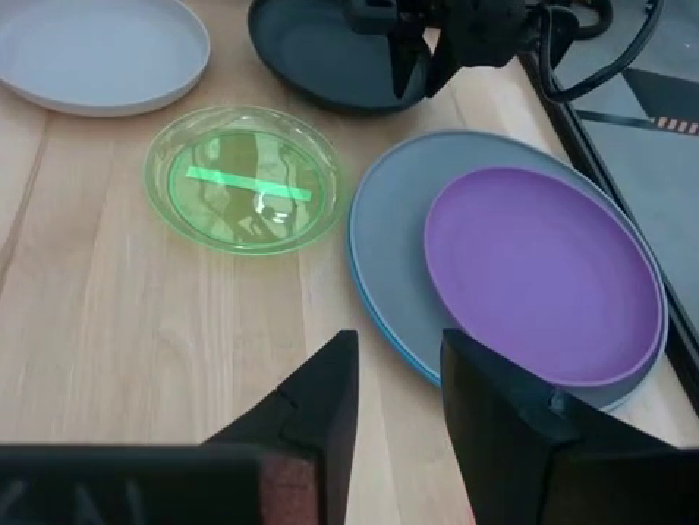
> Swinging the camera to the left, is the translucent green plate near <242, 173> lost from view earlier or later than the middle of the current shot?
later
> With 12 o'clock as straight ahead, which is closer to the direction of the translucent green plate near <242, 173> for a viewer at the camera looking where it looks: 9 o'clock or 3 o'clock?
9 o'clock
